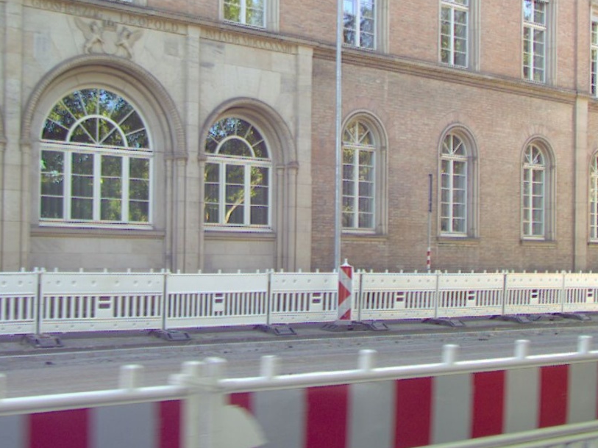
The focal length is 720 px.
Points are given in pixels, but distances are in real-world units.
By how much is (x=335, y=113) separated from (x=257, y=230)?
325cm

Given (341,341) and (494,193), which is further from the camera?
(494,193)

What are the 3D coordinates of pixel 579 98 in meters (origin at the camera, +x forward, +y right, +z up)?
(22.75, 8.10, 3.53)

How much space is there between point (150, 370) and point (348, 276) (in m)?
5.96

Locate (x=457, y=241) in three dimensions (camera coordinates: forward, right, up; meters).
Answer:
(19.67, 4.05, -0.46)

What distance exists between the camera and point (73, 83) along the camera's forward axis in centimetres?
1374

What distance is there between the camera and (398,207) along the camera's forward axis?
60.5 ft

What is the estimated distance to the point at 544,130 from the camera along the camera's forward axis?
21.9 m

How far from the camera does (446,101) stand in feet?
64.0

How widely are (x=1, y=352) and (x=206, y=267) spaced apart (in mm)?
6204

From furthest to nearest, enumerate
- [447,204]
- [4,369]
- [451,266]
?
1. [447,204]
2. [451,266]
3. [4,369]

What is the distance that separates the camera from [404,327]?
14480 millimetres

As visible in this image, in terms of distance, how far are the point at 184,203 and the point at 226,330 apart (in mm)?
3475

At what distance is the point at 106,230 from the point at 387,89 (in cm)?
798

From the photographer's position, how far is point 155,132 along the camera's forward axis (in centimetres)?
1468

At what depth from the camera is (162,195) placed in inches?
578

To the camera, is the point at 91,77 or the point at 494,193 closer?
the point at 91,77

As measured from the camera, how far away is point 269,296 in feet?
44.0

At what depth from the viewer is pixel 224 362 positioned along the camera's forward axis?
9670 millimetres

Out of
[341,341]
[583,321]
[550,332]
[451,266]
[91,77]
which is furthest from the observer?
[583,321]

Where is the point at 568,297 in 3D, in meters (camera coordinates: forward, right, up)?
(19.00, 6.56, -1.75)

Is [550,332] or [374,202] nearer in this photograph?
[550,332]

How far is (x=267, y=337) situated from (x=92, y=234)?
413cm
